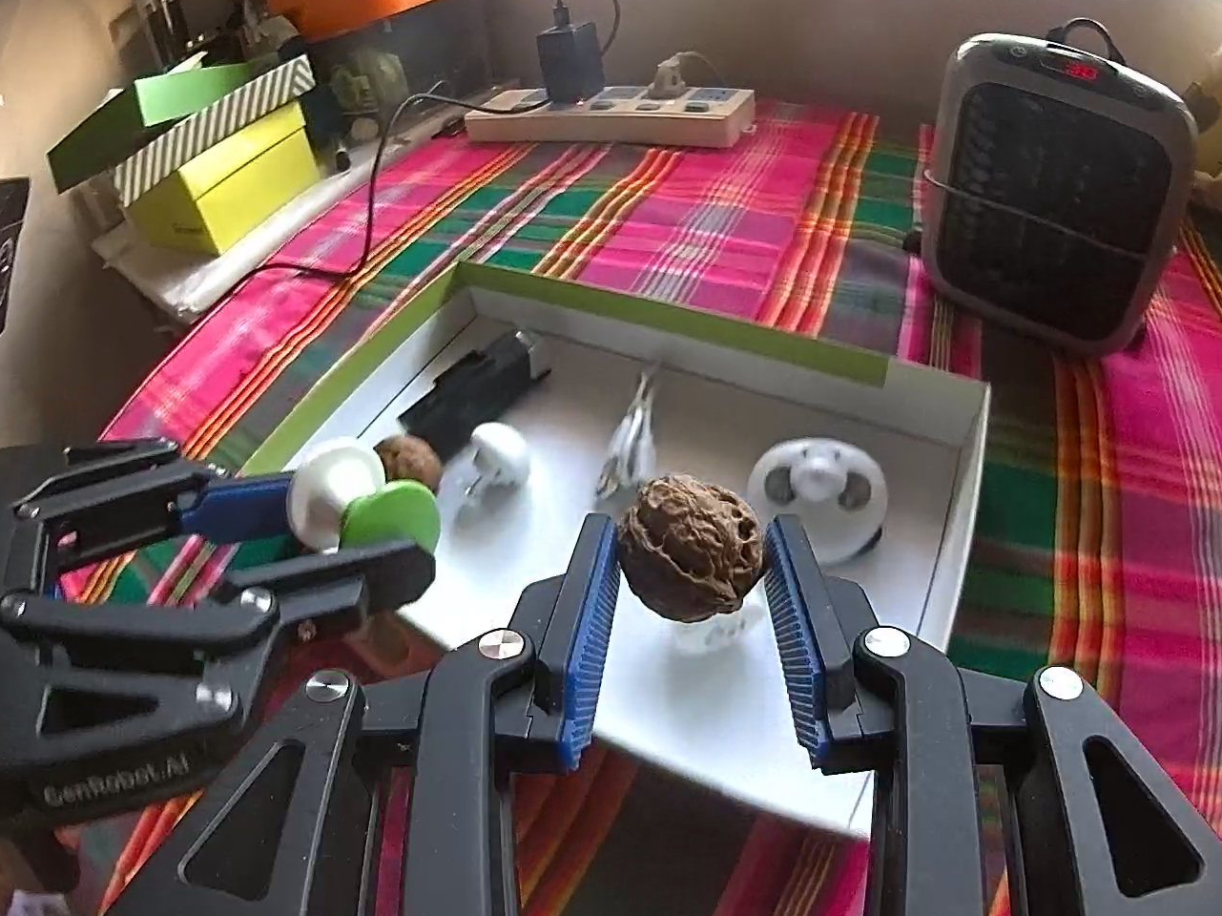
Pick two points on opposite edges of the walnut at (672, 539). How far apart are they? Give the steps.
Real size ≈ 2.8 cm
Edges: (626, 513), (753, 586)
Apparent size = √((753 - 626)² + (586 - 513)²) = 146 px
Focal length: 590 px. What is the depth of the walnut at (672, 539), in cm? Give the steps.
Depth = focal length × real size / apparent size = 590 × 2.8 / 146 = 11.3 cm
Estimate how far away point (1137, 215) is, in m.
0.174
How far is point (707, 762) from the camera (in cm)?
13.9
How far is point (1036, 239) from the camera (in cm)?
21.0
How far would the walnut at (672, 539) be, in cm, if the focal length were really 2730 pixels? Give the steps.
Depth = focal length × real size / apparent size = 2730 × 2.8 / 146 = 52.4 cm
